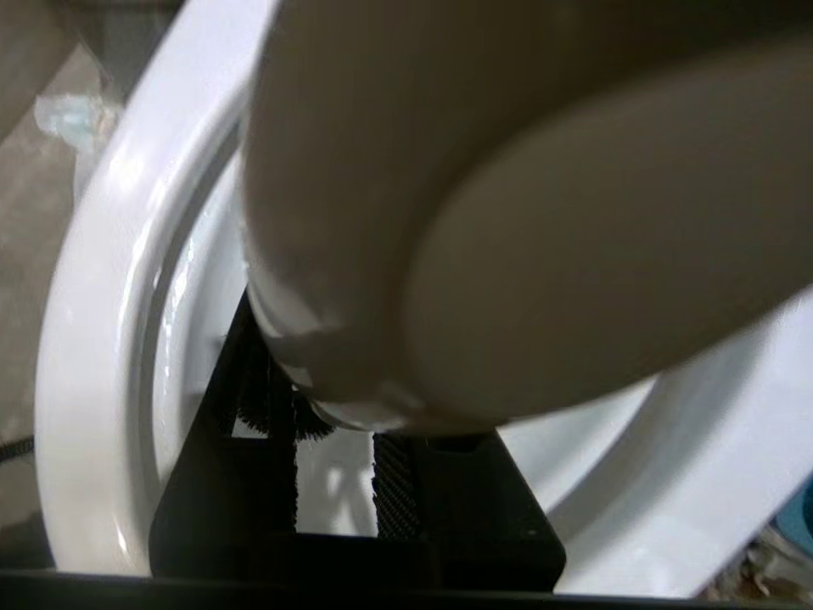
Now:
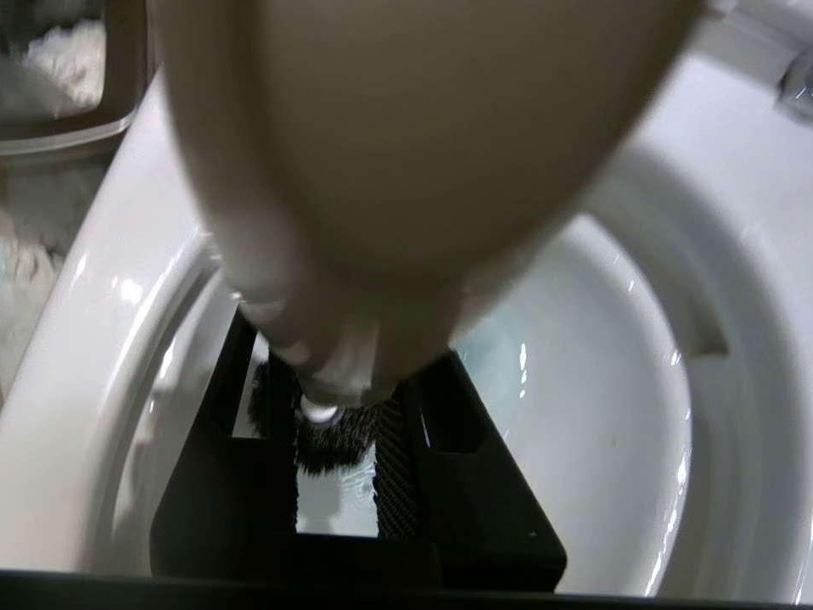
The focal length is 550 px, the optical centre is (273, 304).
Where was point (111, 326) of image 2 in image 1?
[193, 111]
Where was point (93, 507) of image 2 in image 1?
[162, 258]
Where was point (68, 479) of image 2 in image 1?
[146, 227]
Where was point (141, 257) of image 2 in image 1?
[224, 57]
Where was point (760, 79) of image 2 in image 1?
out of view
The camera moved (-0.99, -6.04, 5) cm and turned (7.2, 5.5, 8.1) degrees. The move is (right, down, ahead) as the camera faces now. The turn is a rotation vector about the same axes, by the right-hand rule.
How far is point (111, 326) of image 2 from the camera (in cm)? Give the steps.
Match in image 1: (193, 111)
Lens distortion: small
Corrected for the turn = (193, 111) rotated by (-7.2, -5.5, -8.1) degrees = (120, 199)
Shift in y = 199 - 326 = -127 px
Pixels from centre = 199 - 304 = -105 px
Depth = (focal length * move down - pixels from centre * move ahead) / shift = (550 * (-6.04) - (-105) * 5) / (-127) = (-3322 - (-525)) / (-127) = -2797 / (-127) = 22.0 cm
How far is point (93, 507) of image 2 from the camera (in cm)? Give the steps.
Match in image 1: (162, 258)
Lens distortion: small
Corrected for the turn = (162, 258) rotated by (-7.2, -5.5, -8.1) degrees = (105, 347)
Shift in y = 347 - 507 = -160 px
Pixels from centre = 347 - 304 = 43 px
Depth = (focal length * move down - pixels from centre * move ahead) / shift = (550 * (-6.04) - 43 * 5) / (-160) = (-3322 - 215) / (-160) = -3537 / (-160) = 22.1 cm
